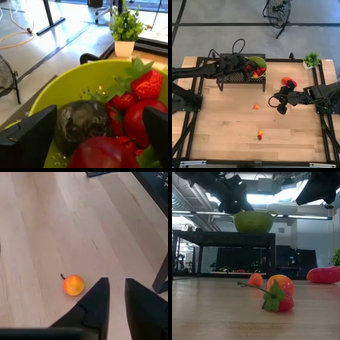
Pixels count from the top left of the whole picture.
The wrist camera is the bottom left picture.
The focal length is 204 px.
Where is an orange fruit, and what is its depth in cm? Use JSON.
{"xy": [73, 285], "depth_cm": 30.3}
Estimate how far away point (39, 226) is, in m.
0.397
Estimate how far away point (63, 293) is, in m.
0.323
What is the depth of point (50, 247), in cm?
37.0
